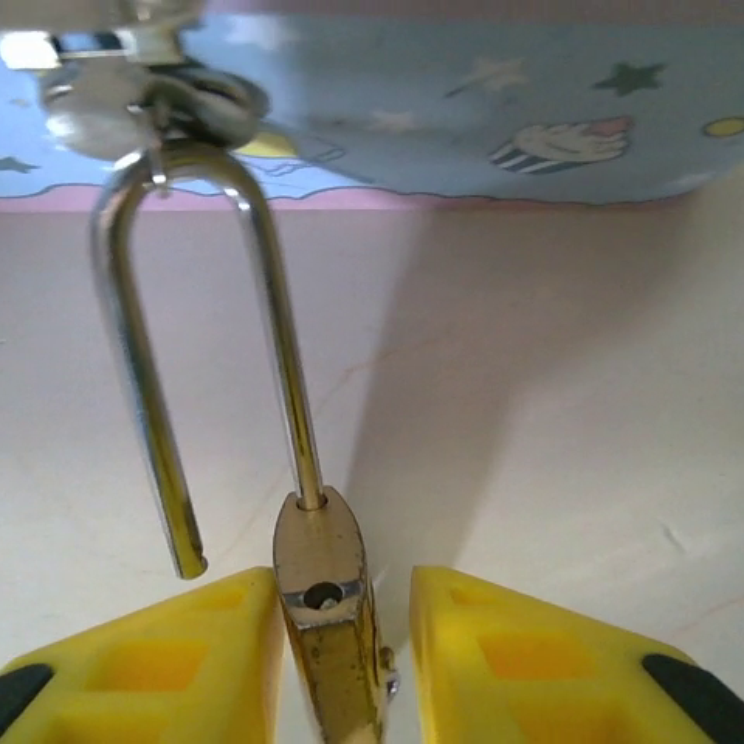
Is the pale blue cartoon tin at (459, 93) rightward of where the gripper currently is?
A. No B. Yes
B. Yes
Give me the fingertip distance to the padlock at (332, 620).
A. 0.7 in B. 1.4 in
A. 0.7 in
